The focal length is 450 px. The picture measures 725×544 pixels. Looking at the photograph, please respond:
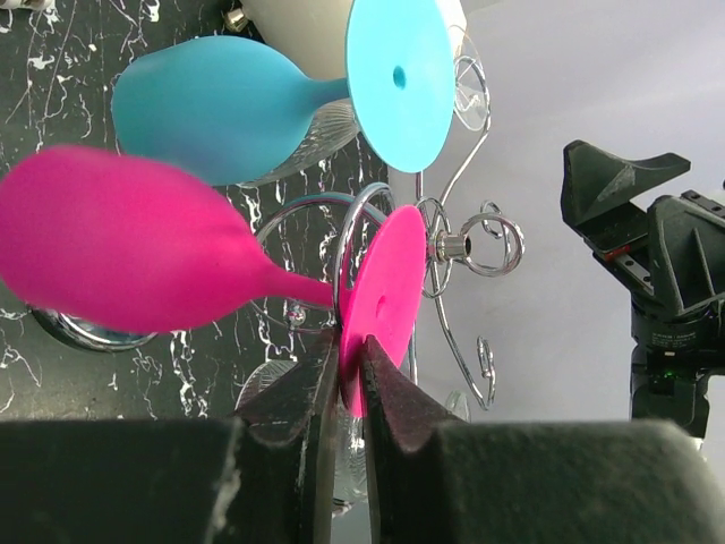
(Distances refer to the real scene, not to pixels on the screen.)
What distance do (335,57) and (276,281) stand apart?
16.70 inches

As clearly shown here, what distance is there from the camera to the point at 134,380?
42.9cm

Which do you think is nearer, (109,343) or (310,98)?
(310,98)

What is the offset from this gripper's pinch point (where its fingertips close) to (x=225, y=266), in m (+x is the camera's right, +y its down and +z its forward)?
(-0.046, -0.022, 0.017)

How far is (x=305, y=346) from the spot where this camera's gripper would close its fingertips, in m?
0.521

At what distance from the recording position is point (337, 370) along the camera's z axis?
12.0cm

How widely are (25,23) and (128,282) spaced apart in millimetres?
346

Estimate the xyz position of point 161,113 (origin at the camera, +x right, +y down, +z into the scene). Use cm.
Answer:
(-9.5, -8.0, 21.8)

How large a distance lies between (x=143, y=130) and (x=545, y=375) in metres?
0.784

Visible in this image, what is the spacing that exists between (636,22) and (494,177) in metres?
0.328

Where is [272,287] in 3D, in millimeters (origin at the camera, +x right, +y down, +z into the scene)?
(-30, 4, 165)

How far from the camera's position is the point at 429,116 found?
0.616 feet

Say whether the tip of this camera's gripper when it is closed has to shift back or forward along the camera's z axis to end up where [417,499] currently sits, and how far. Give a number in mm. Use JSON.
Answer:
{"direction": "back", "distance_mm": 108}

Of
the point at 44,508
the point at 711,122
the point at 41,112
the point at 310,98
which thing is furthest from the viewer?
the point at 711,122

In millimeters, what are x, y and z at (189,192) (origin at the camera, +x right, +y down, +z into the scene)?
(-67, -34, 180)

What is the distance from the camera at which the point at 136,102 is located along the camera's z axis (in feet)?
0.740

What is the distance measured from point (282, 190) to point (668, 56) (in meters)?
0.648

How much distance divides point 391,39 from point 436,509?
0.166 m

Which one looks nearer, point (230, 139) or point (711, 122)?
point (230, 139)

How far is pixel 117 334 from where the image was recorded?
39.3 cm

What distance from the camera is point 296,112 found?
20.9cm

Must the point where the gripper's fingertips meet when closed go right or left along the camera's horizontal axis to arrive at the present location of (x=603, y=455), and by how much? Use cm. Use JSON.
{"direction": "right", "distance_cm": 2.0}

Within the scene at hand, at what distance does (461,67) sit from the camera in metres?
0.268

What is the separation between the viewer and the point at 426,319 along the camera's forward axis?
923 mm

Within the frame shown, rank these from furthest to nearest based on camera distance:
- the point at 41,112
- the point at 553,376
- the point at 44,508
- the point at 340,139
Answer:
the point at 553,376 > the point at 41,112 > the point at 340,139 > the point at 44,508

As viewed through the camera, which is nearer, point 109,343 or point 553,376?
point 109,343

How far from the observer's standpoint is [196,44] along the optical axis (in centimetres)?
21.3
